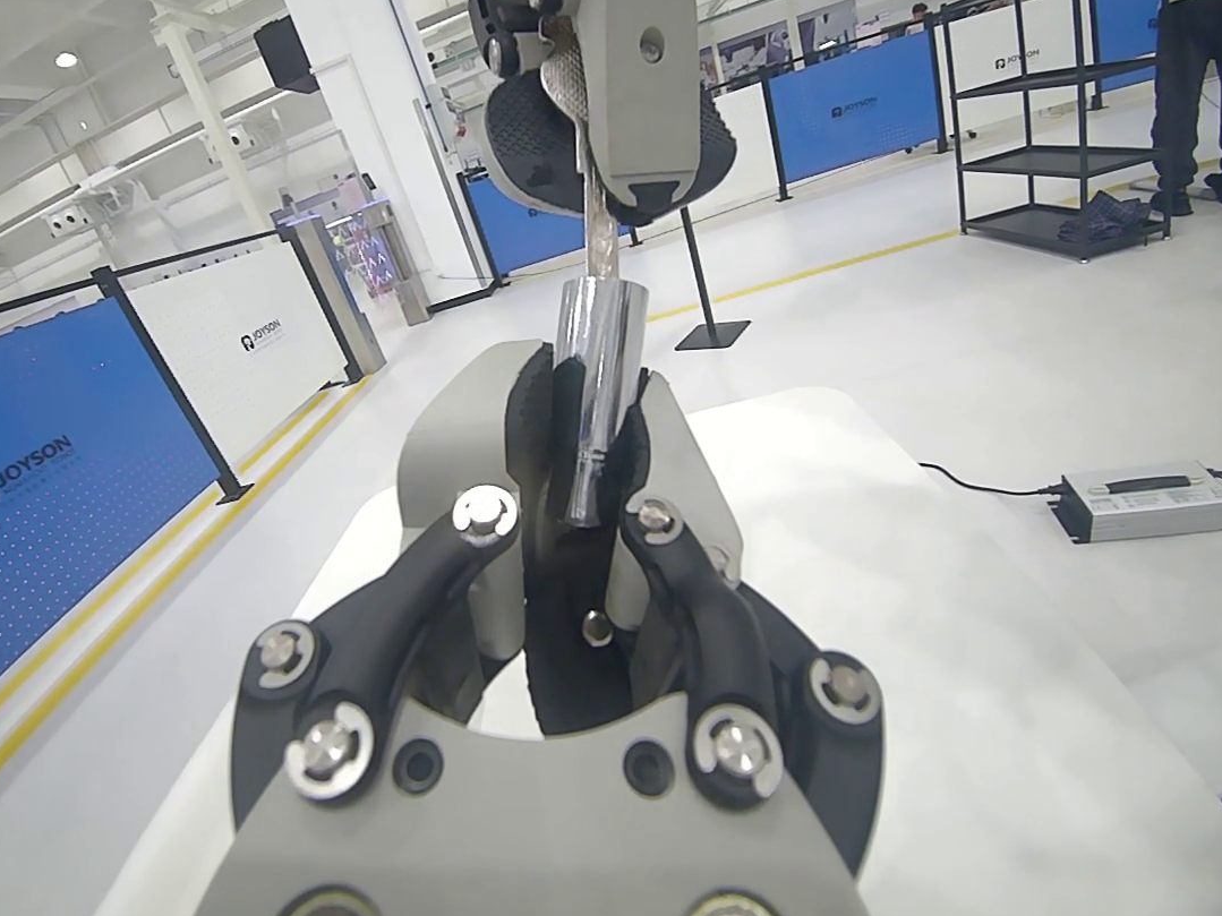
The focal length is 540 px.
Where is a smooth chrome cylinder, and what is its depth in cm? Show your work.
Position in the image: (604, 313)
Opposite edges: (577, 526), (606, 278)
Apparent size = sqrt((606 - 577)^2 + (526 - 278)^2) = 250 px
Physical size ≈ 5.1 cm
Depth = focal length * physical size / apparent size = 540 * 5.1 / 250 = 11.0 cm
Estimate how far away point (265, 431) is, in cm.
303.0
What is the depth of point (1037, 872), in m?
0.195
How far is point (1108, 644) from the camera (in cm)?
80.2
